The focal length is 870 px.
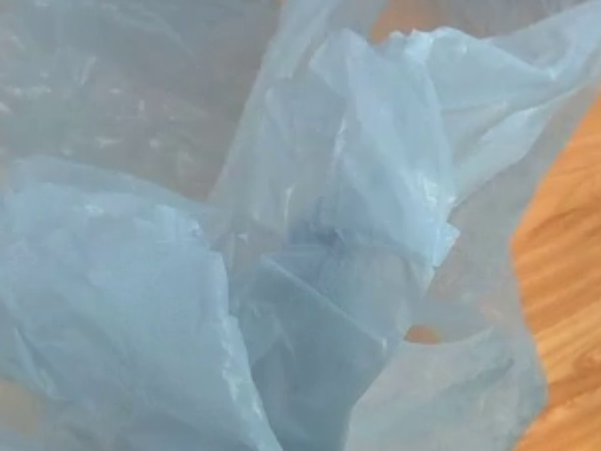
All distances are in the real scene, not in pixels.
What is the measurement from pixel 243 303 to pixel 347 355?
1.6 centimetres

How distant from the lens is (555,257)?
0.547 metres

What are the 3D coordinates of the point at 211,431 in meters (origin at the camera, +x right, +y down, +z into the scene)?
(-0.010, 0.024, 0.100)

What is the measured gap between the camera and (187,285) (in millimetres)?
107

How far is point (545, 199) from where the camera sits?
1.824 ft

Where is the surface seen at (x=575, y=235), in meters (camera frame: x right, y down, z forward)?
(0.176, 0.008, 0.559)

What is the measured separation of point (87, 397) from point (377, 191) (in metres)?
0.048

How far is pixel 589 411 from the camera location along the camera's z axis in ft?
1.729

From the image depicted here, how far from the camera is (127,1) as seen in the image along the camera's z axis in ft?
1.236

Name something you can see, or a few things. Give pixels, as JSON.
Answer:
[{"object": "bag", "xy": [229, 265]}]

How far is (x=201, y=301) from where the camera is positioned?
105 millimetres

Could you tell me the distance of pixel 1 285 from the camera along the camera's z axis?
0.369ft

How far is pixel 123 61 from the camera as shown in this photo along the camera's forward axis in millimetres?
369
